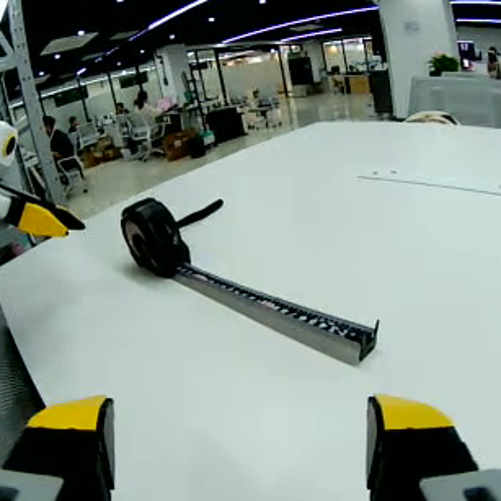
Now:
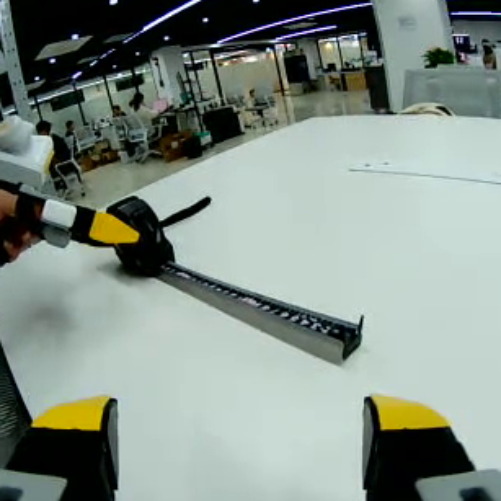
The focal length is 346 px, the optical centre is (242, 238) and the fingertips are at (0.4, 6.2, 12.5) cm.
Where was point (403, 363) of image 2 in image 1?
[417, 364]
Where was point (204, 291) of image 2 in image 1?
[222, 293]
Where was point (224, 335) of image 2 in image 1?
[238, 336]
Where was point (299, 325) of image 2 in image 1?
[317, 328]
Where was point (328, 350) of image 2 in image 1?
[345, 352]
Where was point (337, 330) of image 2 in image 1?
[353, 333]
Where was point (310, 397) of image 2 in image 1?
[321, 400]
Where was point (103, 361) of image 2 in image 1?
[115, 360]
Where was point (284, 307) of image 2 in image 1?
[302, 311]
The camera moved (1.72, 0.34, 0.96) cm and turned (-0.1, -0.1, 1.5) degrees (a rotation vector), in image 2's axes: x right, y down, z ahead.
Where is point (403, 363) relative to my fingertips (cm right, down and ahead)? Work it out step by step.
Same point in image 1: (417, 364)
Lens distortion: too large to triangulate
Depth: about 20.1 cm
Right of the camera: about 10.7 cm
Down from the camera: about 8.3 cm
From the fingertips = (right, down, depth) - fingertips = (10.7, 8.3, 20.1) - (0.4, 6.2, 12.5) = (10.3, 2.1, 7.6) cm
Is that point where the fingertips would close? no
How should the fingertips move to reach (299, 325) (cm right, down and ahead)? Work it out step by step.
Same point in image 1: (317, 328)
Lens distortion: too large to triangulate
Depth: about 24.1 cm
Right of the camera: about 4.1 cm
Down from the camera: about 6.3 cm
From the fingertips = (right, down, depth) - fingertips = (4.1, 6.3, 24.1) - (0.4, 6.2, 12.5) = (3.7, 0.1, 11.6) cm
Is that point where the fingertips would close? no
